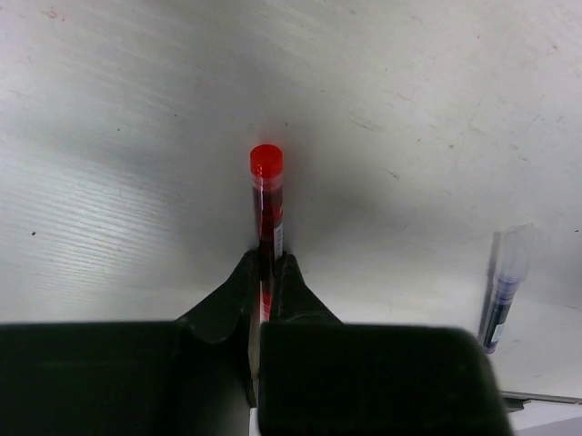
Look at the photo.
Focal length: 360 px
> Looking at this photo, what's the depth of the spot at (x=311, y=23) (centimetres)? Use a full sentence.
In camera coordinates, the spot at (x=311, y=23) has a depth of 8 centimetres.
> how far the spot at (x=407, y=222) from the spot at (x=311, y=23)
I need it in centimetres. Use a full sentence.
The estimated distance from the spot at (x=311, y=23) to the spot at (x=407, y=222) is 8 centimetres.
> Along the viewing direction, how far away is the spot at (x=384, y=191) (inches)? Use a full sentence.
The spot at (x=384, y=191) appears at a camera distance of 5 inches.
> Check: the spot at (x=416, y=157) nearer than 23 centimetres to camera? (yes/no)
yes
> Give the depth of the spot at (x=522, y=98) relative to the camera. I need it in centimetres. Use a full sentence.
The distance between the lens and the spot at (x=522, y=98) is 10 centimetres.
